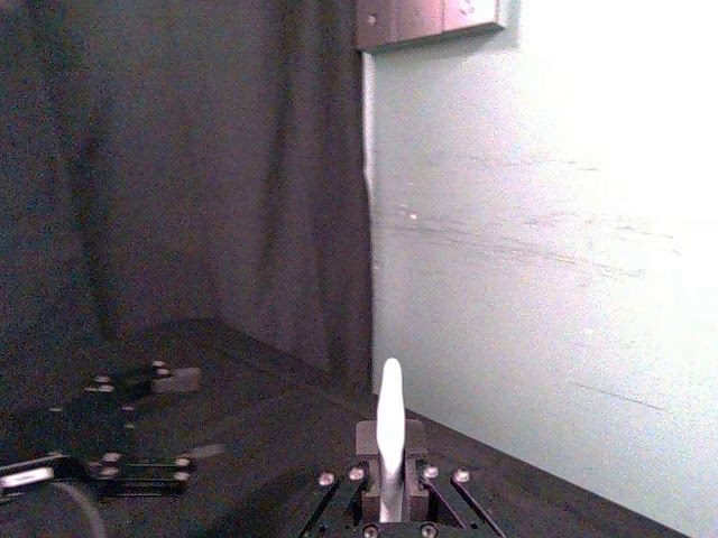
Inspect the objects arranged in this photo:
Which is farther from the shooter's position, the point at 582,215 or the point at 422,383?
the point at 422,383

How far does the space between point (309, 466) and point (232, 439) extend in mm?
95

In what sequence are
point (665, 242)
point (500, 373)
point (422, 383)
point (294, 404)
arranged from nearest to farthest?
point (294, 404), point (665, 242), point (500, 373), point (422, 383)

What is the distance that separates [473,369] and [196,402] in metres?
0.481

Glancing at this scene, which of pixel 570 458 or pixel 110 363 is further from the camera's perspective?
pixel 570 458

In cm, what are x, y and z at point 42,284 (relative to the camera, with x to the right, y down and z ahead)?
(-46.0, 2.1, 63.8)

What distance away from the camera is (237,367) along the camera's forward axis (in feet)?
2.062

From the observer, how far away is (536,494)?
1.273 feet

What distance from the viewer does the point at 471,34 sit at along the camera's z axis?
673 millimetres

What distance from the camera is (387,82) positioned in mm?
799

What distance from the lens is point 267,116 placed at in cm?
76.5

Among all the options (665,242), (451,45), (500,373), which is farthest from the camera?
(500,373)

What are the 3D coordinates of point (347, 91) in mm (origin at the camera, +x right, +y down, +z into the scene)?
(-20, -323, 795)

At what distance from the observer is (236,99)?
2.403 ft

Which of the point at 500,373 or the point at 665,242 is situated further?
the point at 500,373

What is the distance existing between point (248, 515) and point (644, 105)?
646 millimetres

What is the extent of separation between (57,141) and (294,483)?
1.836ft

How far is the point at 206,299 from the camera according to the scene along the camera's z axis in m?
0.815

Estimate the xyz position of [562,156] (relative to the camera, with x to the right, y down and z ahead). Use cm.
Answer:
(29.4, -16.3, 63.1)

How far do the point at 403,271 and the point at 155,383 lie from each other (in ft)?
1.894

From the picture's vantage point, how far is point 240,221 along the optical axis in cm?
79.3

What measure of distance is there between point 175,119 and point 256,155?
140 millimetres

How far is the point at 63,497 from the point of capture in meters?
0.387
